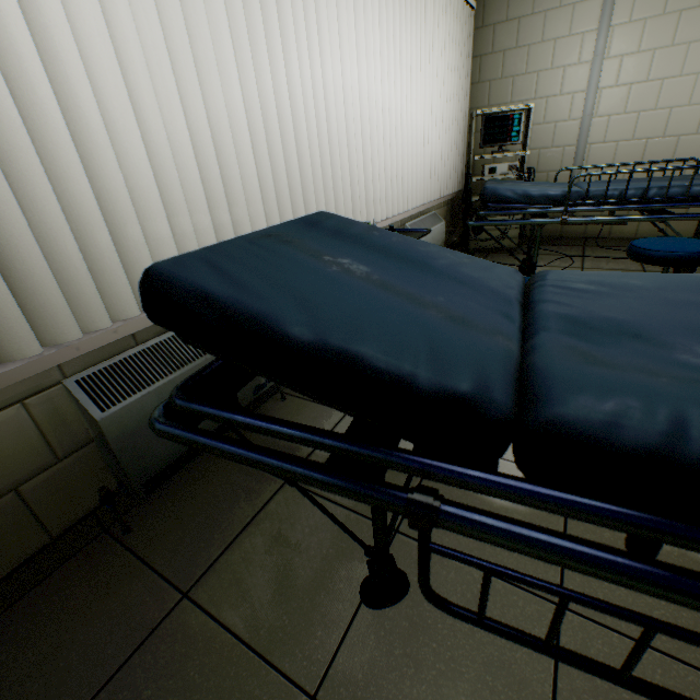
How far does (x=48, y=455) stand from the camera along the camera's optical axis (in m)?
1.15

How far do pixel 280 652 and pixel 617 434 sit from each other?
1023mm

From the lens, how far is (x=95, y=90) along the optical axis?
1.02 m

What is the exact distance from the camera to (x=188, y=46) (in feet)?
3.93

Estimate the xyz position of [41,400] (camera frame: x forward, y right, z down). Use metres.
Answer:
(1.11, -0.98, 0.16)

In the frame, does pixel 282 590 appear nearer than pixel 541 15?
Yes

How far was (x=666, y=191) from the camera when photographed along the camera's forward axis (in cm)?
232

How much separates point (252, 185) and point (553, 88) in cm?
409

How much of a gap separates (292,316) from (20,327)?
87cm

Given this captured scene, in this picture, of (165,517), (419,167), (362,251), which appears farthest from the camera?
(419,167)

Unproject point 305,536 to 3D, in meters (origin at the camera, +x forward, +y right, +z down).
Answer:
(1.24, -0.16, 0.66)

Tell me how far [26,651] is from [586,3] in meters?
5.88

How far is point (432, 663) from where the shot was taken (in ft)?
2.96

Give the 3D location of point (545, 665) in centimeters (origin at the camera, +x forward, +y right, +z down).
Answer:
(88, 49, 79)

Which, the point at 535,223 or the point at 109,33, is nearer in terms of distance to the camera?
the point at 109,33

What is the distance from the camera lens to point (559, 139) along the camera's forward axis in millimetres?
3982

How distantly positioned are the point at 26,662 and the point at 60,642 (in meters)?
0.08

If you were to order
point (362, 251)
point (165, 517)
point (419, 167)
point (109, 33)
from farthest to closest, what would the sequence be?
1. point (419, 167)
2. point (165, 517)
3. point (109, 33)
4. point (362, 251)

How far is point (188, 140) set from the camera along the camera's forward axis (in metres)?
1.26

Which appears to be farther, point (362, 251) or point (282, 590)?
point (282, 590)

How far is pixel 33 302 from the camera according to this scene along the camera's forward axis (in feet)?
3.22

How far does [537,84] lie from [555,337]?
4655mm

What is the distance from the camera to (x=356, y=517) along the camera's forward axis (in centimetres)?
129
